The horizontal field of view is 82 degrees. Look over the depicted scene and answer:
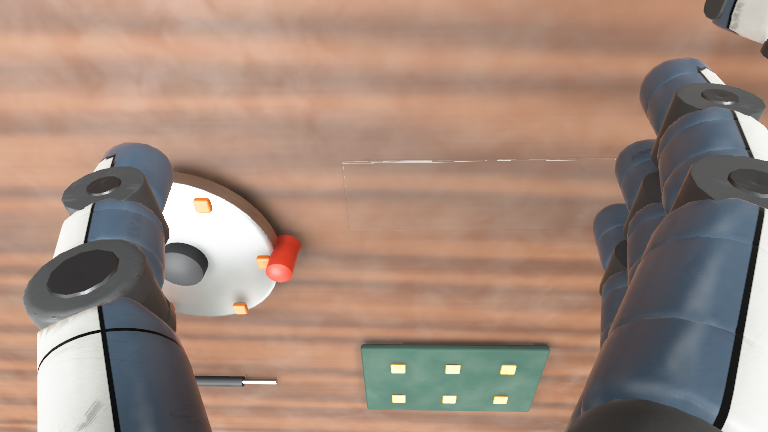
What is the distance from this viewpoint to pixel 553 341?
47.3 cm

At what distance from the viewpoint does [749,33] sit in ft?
0.40

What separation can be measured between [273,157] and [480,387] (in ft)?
1.17

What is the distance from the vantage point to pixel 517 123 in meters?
0.32

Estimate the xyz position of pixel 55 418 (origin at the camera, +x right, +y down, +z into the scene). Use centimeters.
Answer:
(-4.8, 3.0, 6.6)

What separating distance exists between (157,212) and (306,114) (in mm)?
208

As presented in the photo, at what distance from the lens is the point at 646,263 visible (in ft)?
0.21

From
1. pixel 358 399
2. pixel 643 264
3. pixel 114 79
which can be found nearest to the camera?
pixel 643 264

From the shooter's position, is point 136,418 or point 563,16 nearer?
point 136,418

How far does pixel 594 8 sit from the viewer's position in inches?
10.47

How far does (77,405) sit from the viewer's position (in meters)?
0.07

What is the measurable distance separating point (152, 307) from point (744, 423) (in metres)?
0.10

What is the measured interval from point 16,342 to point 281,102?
0.46 metres

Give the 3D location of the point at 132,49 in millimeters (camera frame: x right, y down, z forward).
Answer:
(-164, -108, 290)

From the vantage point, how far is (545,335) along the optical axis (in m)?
0.47

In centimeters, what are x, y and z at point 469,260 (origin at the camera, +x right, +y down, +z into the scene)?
(7.7, 4.0, 40.1)

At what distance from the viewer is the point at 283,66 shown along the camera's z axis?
29.4 cm

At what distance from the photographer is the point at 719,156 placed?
7.4 cm

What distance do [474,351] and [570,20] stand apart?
0.33 metres

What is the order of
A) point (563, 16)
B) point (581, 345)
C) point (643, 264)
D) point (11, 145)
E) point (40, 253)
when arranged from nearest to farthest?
1. point (643, 264)
2. point (563, 16)
3. point (11, 145)
4. point (40, 253)
5. point (581, 345)

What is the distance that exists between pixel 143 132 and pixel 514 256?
31.7 cm

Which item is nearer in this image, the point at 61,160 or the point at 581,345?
the point at 61,160
